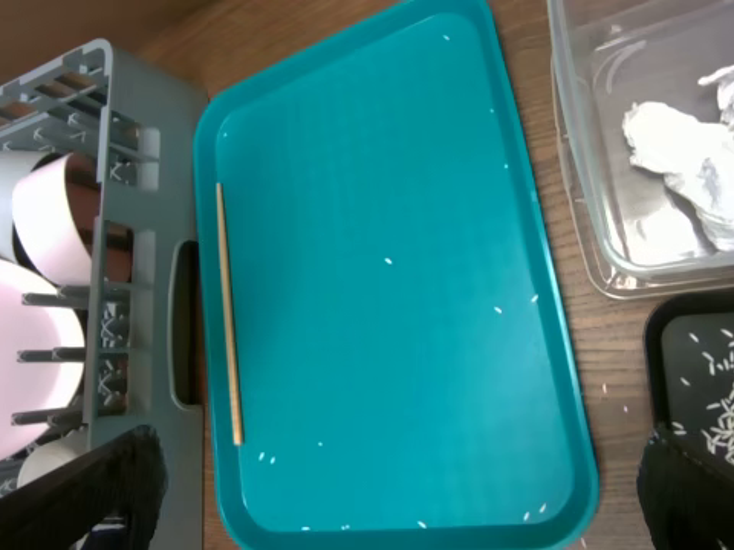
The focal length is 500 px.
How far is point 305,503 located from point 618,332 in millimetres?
268

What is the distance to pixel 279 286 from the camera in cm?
43.7

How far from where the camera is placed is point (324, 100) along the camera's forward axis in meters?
0.440

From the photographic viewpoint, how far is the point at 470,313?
34.9cm

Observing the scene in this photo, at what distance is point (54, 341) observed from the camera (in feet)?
1.647

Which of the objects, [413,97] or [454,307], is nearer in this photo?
[454,307]

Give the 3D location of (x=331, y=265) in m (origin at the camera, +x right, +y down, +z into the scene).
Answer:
(-0.029, -0.008, 0.413)

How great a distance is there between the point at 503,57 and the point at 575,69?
127 millimetres

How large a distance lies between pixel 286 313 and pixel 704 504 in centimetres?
37.6

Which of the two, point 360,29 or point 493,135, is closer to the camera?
point 493,135

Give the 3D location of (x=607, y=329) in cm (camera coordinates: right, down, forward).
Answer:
(15.3, 3.5, 30.6)

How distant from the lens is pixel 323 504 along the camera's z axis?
38.6cm

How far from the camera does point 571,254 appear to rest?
0.323 m

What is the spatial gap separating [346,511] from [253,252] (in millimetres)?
231

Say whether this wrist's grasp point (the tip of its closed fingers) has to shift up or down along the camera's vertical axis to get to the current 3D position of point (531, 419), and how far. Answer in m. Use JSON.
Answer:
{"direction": "down", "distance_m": 0.060}

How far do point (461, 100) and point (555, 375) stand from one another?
8.43 inches

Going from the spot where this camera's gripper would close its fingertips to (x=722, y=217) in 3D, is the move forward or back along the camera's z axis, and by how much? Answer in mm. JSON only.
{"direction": "forward", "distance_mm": 158}

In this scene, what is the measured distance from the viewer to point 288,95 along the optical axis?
1.517 feet

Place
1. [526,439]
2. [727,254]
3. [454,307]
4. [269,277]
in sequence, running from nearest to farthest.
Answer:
[727,254] → [526,439] → [454,307] → [269,277]

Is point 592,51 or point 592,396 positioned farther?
point 592,51

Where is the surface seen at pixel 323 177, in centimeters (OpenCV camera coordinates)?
(-3.7, -8.3, 42.9)

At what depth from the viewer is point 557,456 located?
0.309 metres

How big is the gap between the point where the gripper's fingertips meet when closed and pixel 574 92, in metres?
0.215

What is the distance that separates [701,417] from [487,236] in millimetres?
172

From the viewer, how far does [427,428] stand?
13.90 inches

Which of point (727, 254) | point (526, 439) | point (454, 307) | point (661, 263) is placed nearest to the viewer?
point (727, 254)

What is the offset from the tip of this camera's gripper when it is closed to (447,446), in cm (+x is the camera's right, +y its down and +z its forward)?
(5.0, 8.6, 24.9)
